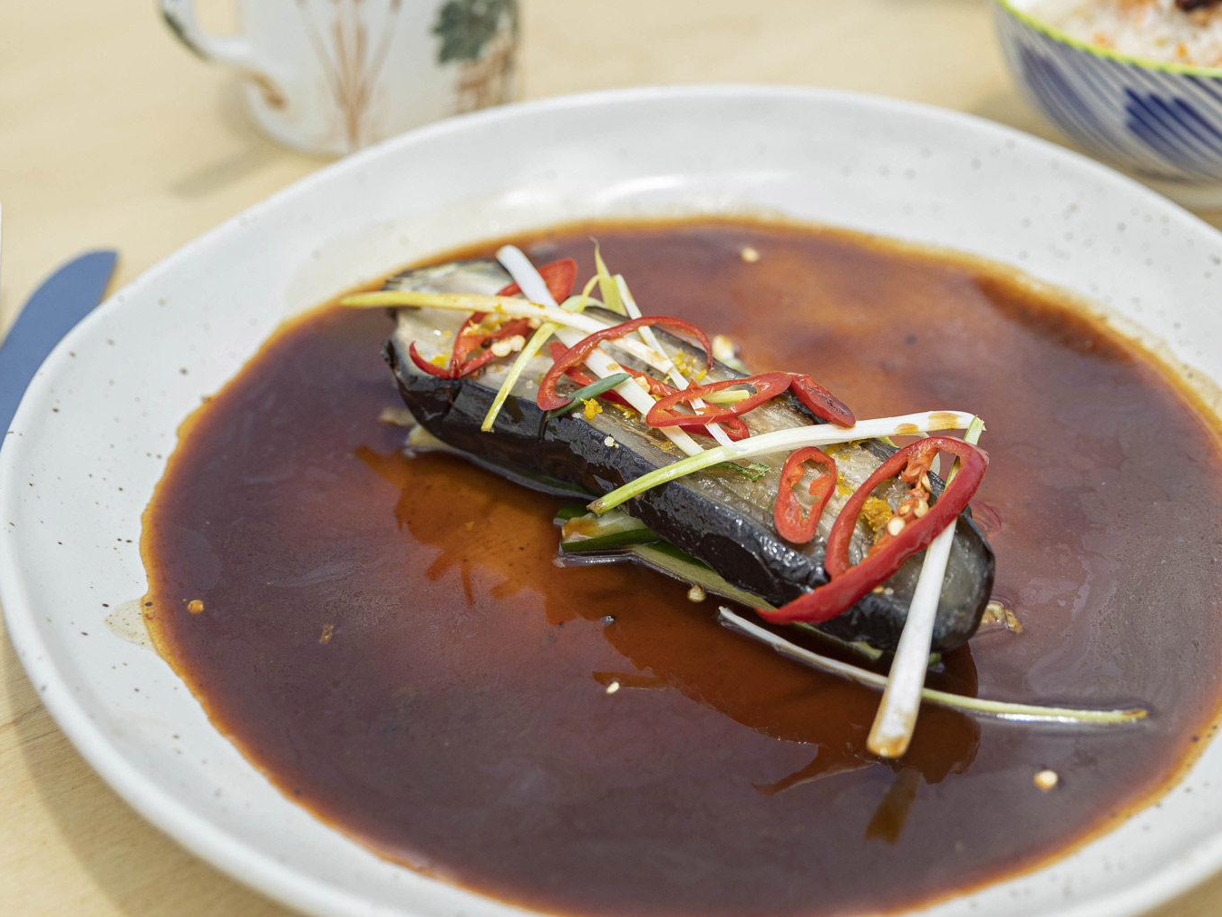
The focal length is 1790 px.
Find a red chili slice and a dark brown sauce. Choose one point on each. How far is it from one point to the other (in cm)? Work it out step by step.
Red chili slice: pixel (895, 550), depth ≈ 32.1 cm
Dark brown sauce: pixel (706, 719), depth ≈ 32.0 cm
Offset in the image plane ≈ 4.6 cm
Depth offset = 32.1 - 32.0 = 0.1 cm
Total distance = √(offset in the image plane² + depth offset²) = √(4.6² + 0.1²) = 4.6 cm
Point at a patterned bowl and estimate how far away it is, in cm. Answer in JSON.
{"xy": [1199, 102], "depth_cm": 42.1}
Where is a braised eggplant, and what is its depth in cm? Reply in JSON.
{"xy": [641, 448], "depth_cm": 35.2}
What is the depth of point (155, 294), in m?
0.38
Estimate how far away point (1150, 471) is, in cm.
36.9
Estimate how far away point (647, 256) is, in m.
0.43
